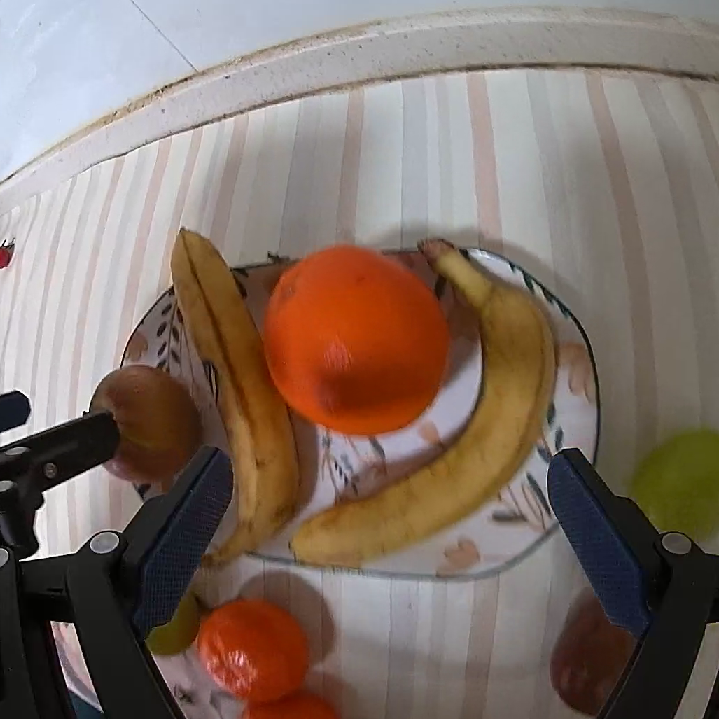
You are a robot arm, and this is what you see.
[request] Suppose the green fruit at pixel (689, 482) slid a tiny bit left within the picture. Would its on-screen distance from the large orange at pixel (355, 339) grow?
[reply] No.
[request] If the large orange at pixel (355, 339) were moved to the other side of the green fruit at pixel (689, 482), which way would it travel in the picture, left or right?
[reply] Right.
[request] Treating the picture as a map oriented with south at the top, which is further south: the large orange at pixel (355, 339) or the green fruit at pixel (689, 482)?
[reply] The large orange.
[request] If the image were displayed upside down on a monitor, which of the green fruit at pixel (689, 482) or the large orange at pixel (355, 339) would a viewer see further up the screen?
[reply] The green fruit.
